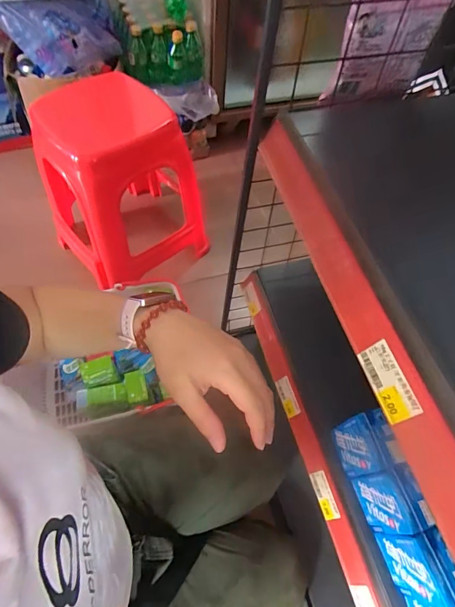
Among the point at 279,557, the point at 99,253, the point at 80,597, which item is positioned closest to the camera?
the point at 80,597

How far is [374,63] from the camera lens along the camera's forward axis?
0.427m

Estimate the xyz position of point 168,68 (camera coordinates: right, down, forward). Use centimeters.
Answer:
(-19.0, -75.9, 119.8)

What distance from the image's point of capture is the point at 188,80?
1223mm

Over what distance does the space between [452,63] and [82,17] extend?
1.084m

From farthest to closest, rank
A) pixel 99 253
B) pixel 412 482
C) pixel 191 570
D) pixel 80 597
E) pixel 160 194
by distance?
pixel 160 194
pixel 99 253
pixel 191 570
pixel 412 482
pixel 80 597

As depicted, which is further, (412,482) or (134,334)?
(412,482)

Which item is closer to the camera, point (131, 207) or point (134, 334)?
point (134, 334)

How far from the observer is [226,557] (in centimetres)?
57.3

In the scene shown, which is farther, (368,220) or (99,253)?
(99,253)

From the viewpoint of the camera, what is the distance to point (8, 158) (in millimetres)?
1472

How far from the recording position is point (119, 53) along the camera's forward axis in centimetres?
116.4

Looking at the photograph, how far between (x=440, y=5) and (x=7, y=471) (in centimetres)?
58.6

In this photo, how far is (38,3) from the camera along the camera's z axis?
1.040 meters

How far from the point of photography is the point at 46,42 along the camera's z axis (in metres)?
1.066

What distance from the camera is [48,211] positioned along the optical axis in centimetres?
154.0

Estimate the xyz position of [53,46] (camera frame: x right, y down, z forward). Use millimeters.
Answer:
(-493, -731, 1052)

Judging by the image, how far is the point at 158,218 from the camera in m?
1.316

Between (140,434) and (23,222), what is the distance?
129.4 cm

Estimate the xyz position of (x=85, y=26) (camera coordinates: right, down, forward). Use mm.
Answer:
(-417, -815, 1090)

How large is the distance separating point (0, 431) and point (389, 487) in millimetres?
396

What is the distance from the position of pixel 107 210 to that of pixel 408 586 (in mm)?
886

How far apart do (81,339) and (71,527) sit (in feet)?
0.593
